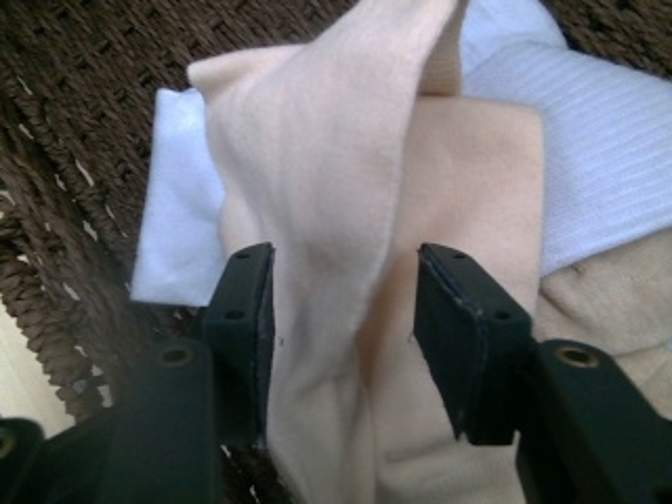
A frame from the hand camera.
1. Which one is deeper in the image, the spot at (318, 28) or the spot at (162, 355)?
Of the spot at (162, 355) and the spot at (318, 28), the one farther from the camera is the spot at (318, 28).
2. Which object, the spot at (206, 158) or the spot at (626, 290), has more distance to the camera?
When the spot at (206, 158) and the spot at (626, 290) are compared by camera distance, the farther is the spot at (206, 158).
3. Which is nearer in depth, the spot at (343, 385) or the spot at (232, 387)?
Of the two, the spot at (343, 385) and the spot at (232, 387), the one nearest the camera is the spot at (232, 387).
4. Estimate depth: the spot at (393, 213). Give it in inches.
The camera sees the spot at (393, 213) at a depth of 3.7 inches.
